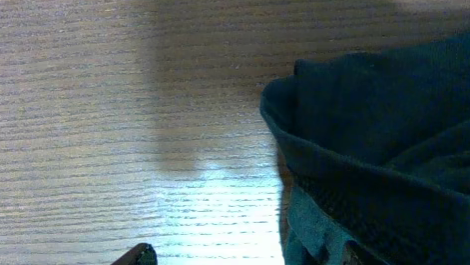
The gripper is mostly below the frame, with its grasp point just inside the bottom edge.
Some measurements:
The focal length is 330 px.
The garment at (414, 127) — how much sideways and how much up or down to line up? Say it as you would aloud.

seventy-six millimetres to the right / seventeen millimetres up

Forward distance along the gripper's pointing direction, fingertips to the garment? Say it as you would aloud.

fifty-eight millimetres

